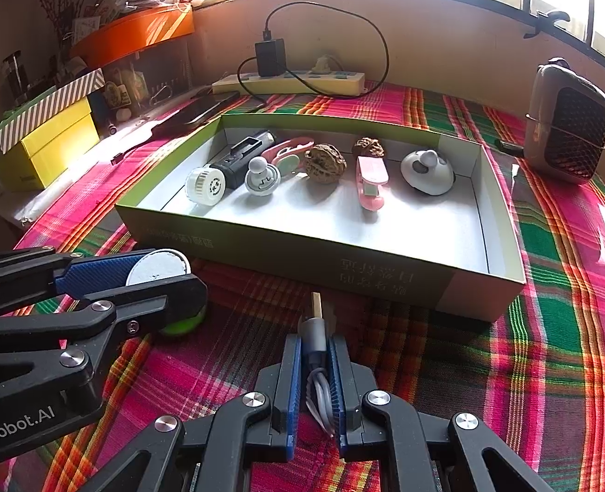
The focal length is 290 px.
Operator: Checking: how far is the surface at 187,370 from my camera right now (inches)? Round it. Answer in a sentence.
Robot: In camera coordinates, the surface at 187,370 has a depth of 5 in.
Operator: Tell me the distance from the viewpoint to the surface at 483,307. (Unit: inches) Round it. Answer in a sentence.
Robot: The distance between the camera and the surface at 483,307 comes out to 5 in.
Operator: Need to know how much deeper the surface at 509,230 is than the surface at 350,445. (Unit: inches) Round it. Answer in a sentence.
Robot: From the camera, the surface at 509,230 is more distant than the surface at 350,445 by 3 in.
